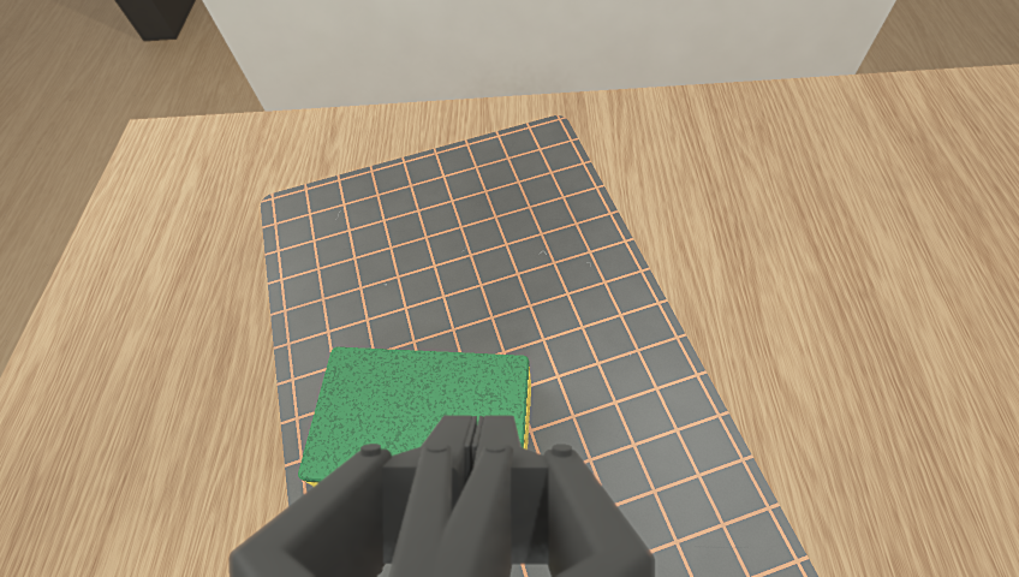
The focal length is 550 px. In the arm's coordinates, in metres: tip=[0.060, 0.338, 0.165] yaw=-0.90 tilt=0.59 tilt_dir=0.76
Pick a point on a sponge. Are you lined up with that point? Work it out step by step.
Sponge: at (407, 400)
Going straight down, the gripper lands at: (511, 524)
Error right in the picture: about -0.051 m
Error up in the picture: about 0.055 m
Picture right, in the arm's axes = (cos(yaw), sin(yaw)) = (cos(-0.90), sin(-0.90)) = (0.622, -0.783)
Picture up, in the arm's axes = (-sin(yaw), cos(yaw)) = (0.783, 0.622)
Move = error right * picture right + error up * picture up = -0.051 * (0.622, -0.783) + 0.055 * (0.783, 0.622) = (0.011, 0.074) m
New position = tip + move = (0.060, 0.338) + (0.011, 0.074) = (0.071, 0.412) m
Length of the move = sqrt(0.011^2 + 0.074^2) = 0.075 m
Lined up (within 0.02 m)? 0.075 >= 0.02, so no
